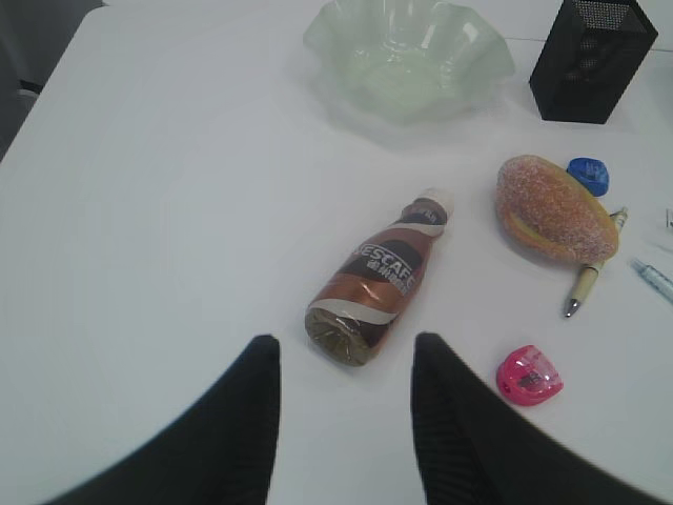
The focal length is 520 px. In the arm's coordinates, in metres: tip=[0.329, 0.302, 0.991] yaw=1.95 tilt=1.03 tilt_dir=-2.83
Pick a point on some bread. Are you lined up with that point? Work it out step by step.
Bread: pixel (553, 206)
Spot straight below the gripper: below the picture
Offset right in the picture ≈ 0.186 m
Offset up in the picture ≈ 0.223 m
Picture right, in the arm's axes = (cos(yaw), sin(yaw)) = (cos(1.95), sin(1.95)) = (-0.370, 0.929)
Picture up, in the arm's axes = (-sin(yaw), cos(yaw)) = (-0.929, -0.370)
Move = offset right × picture right + offset up × picture up = 0.186 × (-0.370, 0.929) + 0.223 × (-0.929, -0.370) = (-0.276, 0.090) m
New position = tip + move = (0.329, 0.302) + (-0.276, 0.090) = (0.053, 0.392) m
Distance to move = √((-0.276)² + 0.090²) = 0.290 m
Lined up (within 0.02 m)? 0.290 ≥ 0.02, so no
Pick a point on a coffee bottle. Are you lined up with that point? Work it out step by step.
Coffee bottle: pixel (381, 281)
Spot straight below the gripper: below the picture
Offset right in the picture ≈ 0.046 m
Offset up in the picture ≈ 0.143 m
Picture right, in the arm's axes = (cos(yaw), sin(yaw)) = (cos(1.95), sin(1.95)) = (-0.370, 0.929)
Picture up, in the arm's axes = (-sin(yaw), cos(yaw)) = (-0.929, -0.370)
Move = offset right × picture right + offset up × picture up = 0.046 × (-0.370, 0.929) + 0.143 × (-0.929, -0.370) = (-0.150, -0.010) m
New position = tip + move = (0.329, 0.302) + (-0.150, -0.010) = (0.179, 0.292) m
Distance to move = √((-0.150)² + (-0.010)²) = 0.150 m
Lined up (within 0.02 m)? 0.150 ≥ 0.02, so no
